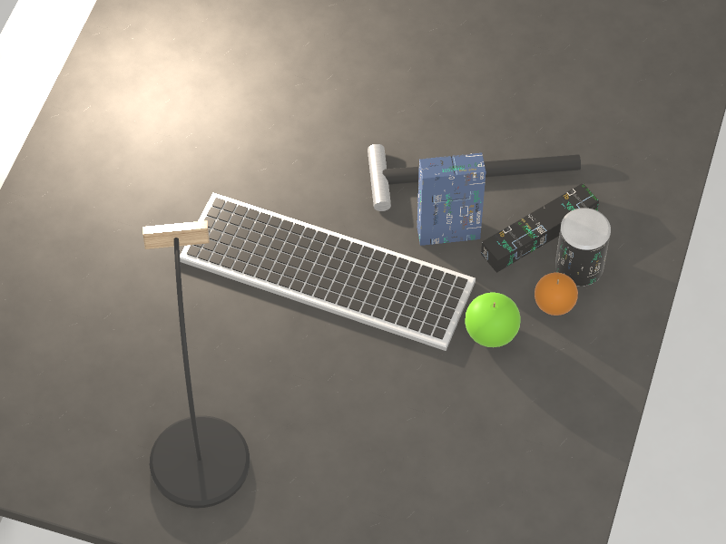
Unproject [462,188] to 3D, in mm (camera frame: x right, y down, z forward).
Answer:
(146, -124, 2818)

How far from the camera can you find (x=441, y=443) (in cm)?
275.7

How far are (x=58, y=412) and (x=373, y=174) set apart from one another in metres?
0.613

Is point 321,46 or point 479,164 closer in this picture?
point 479,164

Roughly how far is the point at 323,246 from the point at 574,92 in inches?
19.85

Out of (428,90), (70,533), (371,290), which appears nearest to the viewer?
(70,533)

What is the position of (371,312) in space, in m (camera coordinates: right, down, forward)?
(0.013, 0.060, 2.855)

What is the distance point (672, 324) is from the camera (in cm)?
363.5

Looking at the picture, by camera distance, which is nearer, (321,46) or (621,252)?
(621,252)

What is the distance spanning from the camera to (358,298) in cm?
286.8

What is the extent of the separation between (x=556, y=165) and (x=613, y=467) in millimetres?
517

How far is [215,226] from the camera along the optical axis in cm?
293.9

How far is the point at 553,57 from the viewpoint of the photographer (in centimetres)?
313.2

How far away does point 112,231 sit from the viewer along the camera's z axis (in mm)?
2955

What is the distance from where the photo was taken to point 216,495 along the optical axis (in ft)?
8.842

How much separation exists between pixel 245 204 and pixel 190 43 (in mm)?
345

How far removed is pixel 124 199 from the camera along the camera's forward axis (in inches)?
117.60

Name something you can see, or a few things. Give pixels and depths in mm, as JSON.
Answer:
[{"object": "box", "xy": [534, 228], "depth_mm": 2909}, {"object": "hammer", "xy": [493, 170], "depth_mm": 2986}]
